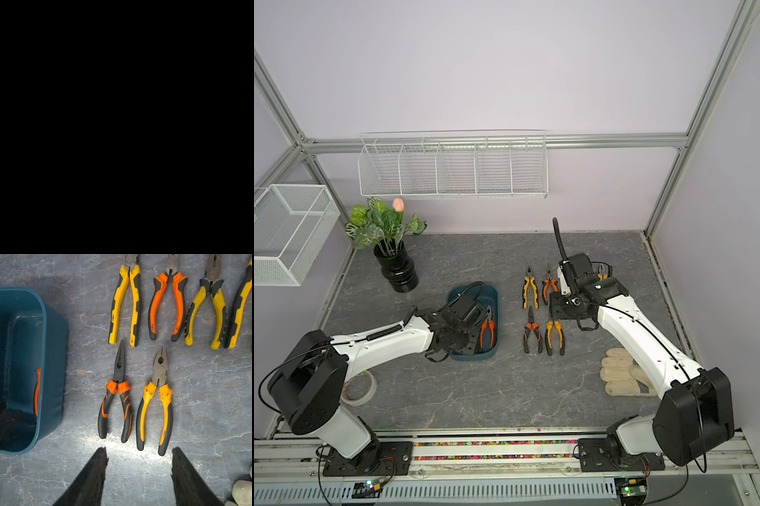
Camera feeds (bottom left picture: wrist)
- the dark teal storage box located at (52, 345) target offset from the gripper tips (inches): left 5.5, then up 1.1, then forward 6.4
